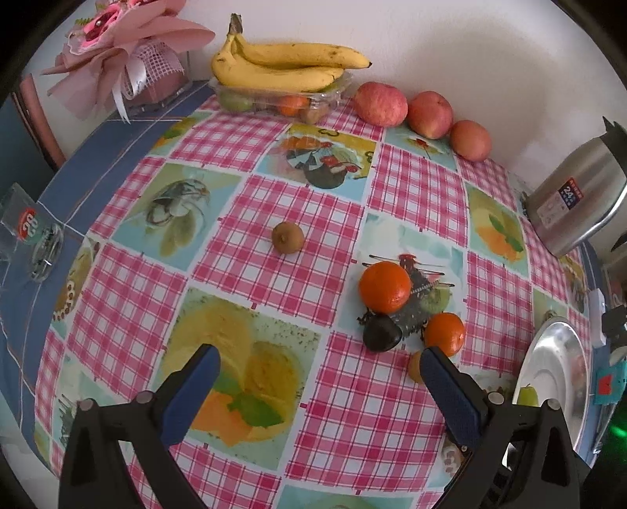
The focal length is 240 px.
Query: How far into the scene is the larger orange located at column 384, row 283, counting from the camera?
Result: 165 mm.
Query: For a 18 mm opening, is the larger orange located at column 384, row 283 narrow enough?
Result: Nope.
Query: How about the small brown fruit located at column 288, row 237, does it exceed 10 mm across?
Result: Yep.
